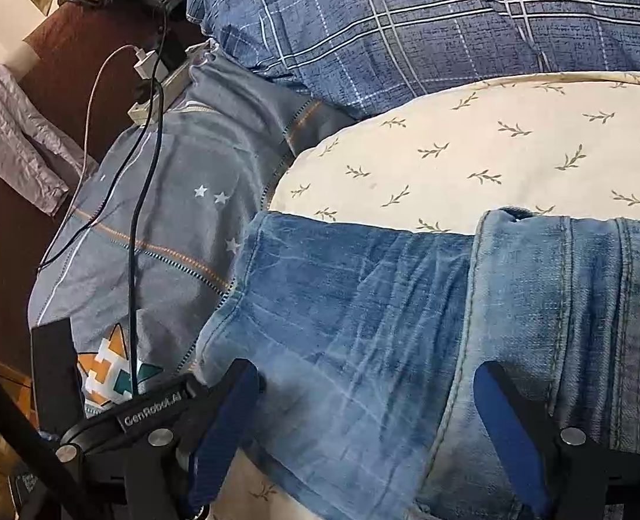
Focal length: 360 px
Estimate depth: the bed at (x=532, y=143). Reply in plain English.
The camera depth at the bed at (x=532, y=143) is 21.9 centimetres.
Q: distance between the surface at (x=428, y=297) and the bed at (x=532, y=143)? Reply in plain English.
The surface at (x=428, y=297) and the bed at (x=532, y=143) sit about 14.4 centimetres from each other.
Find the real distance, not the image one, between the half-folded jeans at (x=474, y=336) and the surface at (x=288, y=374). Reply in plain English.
A string stretched from the half-folded jeans at (x=474, y=336) to the surface at (x=288, y=374) would measure 13.9 centimetres.
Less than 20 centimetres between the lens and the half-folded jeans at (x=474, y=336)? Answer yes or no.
yes
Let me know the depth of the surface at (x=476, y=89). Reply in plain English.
The surface at (x=476, y=89) appears at a camera distance of 27.8 centimetres.
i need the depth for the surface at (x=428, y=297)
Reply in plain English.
The distance from the camera to the surface at (x=428, y=297) is 19.7 centimetres.
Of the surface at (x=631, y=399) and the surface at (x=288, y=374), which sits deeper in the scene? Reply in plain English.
Of the surface at (x=631, y=399) and the surface at (x=288, y=374), the one sitting further away is the surface at (x=288, y=374).
